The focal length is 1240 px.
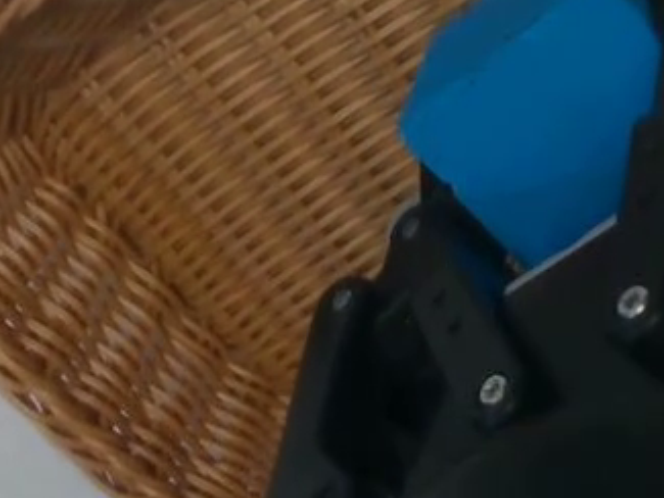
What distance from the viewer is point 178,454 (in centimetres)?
38.1

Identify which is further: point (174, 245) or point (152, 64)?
point (174, 245)

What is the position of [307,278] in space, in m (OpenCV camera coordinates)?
(-0.008, 0.009, 0.383)

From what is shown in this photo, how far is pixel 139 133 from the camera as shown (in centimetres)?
36.9

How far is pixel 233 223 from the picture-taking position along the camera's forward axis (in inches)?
14.88

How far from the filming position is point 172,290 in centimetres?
39.4

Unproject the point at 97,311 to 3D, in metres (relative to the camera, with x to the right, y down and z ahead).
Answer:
(-0.070, 0.019, 0.378)

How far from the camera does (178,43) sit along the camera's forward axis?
35.3cm

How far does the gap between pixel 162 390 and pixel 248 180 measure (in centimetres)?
7.0

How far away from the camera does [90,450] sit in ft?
1.203

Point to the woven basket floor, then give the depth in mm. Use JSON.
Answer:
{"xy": [274, 123], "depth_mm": 358}

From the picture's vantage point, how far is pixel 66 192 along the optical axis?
1.247ft

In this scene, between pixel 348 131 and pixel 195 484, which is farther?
pixel 195 484

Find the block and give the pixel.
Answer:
(542, 107)

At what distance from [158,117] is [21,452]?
15.8 centimetres

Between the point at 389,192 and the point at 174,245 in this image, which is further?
the point at 174,245

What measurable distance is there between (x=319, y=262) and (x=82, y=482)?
0.145 metres

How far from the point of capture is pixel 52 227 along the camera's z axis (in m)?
0.375

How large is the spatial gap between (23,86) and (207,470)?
12.6cm
